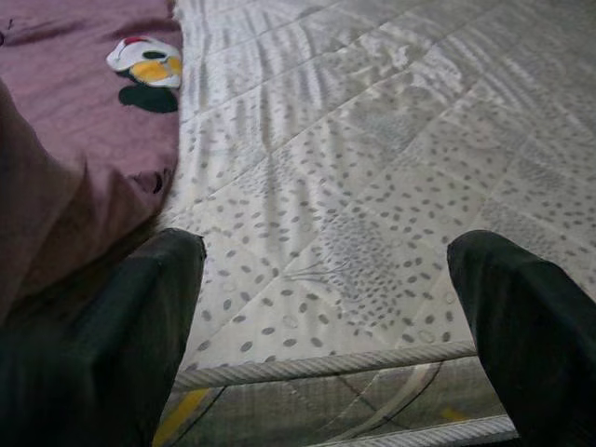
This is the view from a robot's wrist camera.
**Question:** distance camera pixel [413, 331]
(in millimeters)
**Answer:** Estimated at 267 millimeters.

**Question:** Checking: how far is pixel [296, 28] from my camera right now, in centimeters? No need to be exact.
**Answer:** Looks like 58 centimeters.

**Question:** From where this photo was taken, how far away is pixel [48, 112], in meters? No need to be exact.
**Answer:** That's 0.33 meters.

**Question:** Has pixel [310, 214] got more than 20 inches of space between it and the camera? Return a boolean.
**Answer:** False

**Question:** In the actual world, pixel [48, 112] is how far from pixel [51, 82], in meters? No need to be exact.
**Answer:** Somewhere around 0.05 meters.

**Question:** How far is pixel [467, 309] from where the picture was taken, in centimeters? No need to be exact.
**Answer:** Roughly 9 centimeters from the viewpoint.

